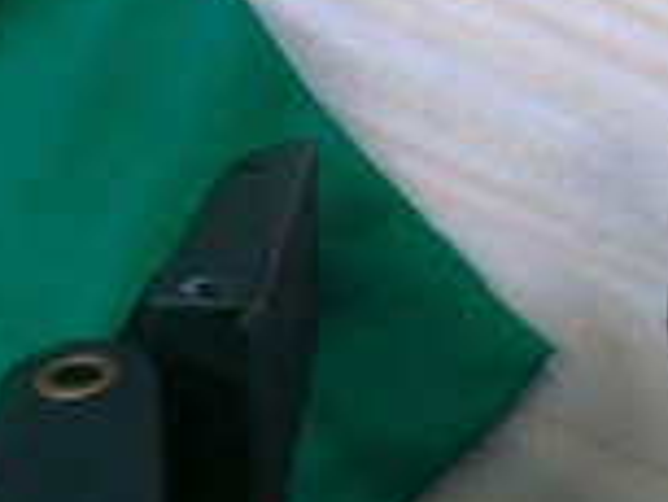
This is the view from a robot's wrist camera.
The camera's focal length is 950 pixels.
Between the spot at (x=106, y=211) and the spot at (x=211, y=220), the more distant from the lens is the spot at (x=106, y=211).
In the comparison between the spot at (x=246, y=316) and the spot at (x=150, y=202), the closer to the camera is the spot at (x=246, y=316).
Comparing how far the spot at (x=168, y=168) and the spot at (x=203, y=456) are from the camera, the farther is the spot at (x=168, y=168).
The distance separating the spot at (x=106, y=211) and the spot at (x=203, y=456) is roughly 2.3 inches.
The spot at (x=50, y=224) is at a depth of 4.8 inches.
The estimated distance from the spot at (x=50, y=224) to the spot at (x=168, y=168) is 0.6 inches.
